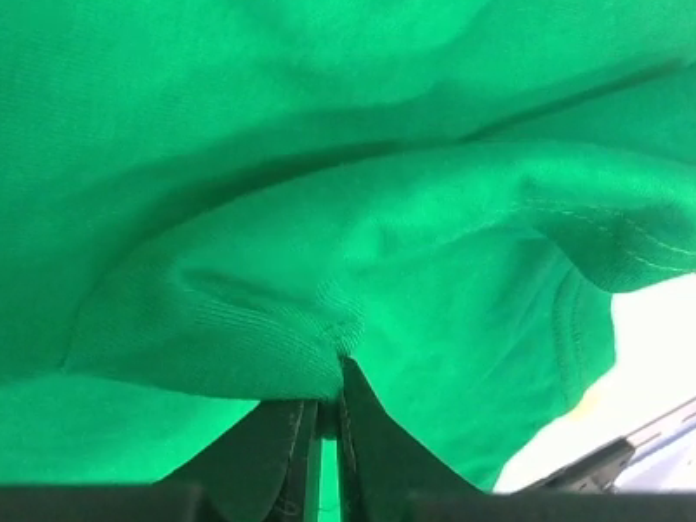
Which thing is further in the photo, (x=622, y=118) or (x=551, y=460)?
(x=551, y=460)

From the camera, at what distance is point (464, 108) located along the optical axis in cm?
14.6

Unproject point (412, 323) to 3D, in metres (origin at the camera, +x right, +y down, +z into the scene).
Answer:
(0.019, 0.018, 0.199)

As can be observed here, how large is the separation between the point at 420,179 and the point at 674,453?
541 mm

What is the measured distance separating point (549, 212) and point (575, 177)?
0.011 m

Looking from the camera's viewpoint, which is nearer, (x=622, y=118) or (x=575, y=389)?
(x=622, y=118)

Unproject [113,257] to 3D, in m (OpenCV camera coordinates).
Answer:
(-0.043, -0.001, 0.125)

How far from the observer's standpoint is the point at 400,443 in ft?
0.304

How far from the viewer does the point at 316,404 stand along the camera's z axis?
11.3 centimetres

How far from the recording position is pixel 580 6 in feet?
0.468

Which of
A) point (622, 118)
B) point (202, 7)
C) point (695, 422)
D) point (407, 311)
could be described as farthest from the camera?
point (695, 422)

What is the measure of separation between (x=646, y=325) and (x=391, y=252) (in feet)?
0.796

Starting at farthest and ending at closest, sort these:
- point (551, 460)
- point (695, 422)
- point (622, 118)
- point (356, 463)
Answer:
point (695, 422) > point (551, 460) > point (622, 118) > point (356, 463)

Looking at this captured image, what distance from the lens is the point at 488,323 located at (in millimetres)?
221

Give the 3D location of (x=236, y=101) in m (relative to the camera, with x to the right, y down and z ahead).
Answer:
(-0.020, -0.028, 0.120)

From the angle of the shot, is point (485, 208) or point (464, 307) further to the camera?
point (464, 307)

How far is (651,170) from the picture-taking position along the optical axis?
13.7 cm

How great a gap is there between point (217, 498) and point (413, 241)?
0.077m

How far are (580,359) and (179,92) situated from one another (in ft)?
0.686

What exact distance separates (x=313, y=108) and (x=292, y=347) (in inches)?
1.77

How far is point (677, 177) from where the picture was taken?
136 millimetres

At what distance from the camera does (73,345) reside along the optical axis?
0.416 ft

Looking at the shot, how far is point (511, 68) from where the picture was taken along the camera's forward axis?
145 mm
